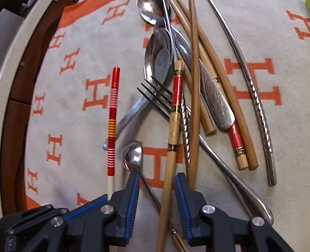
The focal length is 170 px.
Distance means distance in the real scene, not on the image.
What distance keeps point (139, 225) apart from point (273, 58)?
197 millimetres

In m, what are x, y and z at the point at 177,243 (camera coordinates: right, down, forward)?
(0.019, 0.099, 0.116)

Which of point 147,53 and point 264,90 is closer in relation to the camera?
point 264,90

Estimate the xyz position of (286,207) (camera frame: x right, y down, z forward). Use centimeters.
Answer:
(10.1, 6.1, 8.7)

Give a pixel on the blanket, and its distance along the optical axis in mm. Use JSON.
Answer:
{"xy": [91, 115], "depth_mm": 190}

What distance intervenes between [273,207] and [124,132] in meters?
0.150

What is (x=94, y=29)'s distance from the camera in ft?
0.768

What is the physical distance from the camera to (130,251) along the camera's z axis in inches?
5.32

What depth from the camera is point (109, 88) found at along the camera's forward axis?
7.30 inches

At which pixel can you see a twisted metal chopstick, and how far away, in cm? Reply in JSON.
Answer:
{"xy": [252, 88], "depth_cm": 11.5}

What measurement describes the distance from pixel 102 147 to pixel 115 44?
0.133m

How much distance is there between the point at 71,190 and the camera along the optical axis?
186 millimetres

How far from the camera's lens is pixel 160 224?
0.121m

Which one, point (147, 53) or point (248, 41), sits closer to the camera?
point (248, 41)

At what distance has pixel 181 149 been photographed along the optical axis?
0.442ft

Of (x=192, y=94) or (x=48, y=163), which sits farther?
(x=48, y=163)

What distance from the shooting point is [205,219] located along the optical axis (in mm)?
71

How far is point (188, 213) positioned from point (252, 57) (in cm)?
13.4

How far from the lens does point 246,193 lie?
4.09 inches
